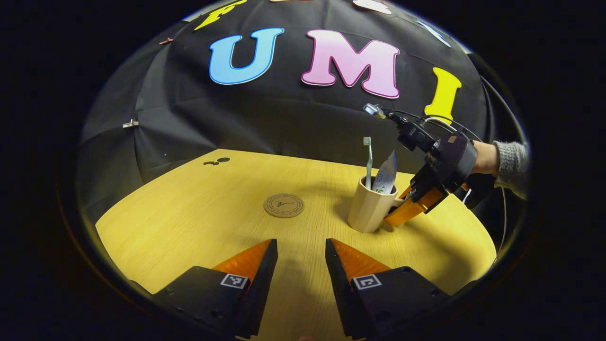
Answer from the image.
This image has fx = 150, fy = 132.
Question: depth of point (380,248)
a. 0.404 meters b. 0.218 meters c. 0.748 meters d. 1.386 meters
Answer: b.

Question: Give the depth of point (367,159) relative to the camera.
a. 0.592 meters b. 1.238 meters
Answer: a.

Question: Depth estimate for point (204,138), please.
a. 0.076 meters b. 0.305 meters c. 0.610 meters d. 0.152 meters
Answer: c.

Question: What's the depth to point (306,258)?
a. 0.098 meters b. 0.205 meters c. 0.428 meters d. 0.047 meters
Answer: b.

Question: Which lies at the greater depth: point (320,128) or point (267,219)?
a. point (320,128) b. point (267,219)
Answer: a.

